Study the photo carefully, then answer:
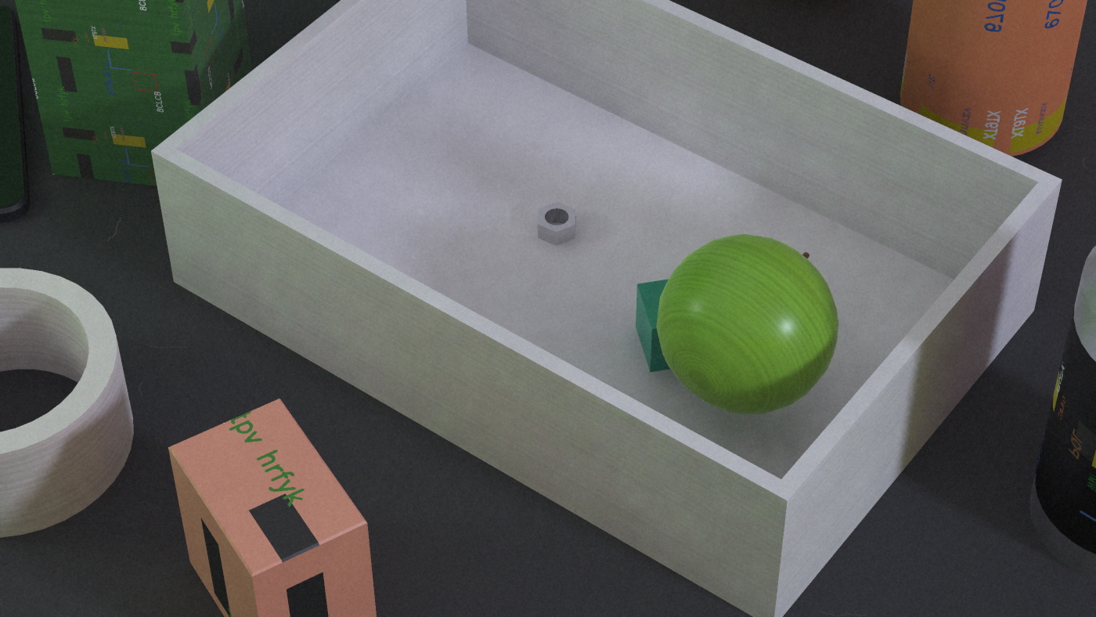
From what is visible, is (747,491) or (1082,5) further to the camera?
(1082,5)

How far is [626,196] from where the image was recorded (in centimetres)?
101.3

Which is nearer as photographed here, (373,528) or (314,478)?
(314,478)

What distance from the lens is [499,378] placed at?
871 millimetres

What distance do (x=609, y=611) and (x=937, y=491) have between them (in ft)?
0.460

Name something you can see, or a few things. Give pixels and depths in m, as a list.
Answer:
- box [271,521]: 0.807 m

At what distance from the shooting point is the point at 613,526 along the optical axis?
0.885 meters

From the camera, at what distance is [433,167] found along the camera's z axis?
3.366 ft

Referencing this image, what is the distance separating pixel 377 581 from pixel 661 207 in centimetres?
22.8

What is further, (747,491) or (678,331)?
(678,331)

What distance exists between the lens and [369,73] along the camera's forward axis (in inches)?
40.35

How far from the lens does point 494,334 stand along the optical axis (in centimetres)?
85.9

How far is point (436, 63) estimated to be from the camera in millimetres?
1068

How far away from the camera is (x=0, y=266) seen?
0.990 metres

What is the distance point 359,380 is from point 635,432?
0.147 m

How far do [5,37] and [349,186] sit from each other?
7.50 inches

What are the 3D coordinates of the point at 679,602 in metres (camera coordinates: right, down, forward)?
(0.049, 0.109, 0.867)

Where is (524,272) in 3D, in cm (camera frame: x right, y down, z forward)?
(-1.0, -1.5, 98.1)
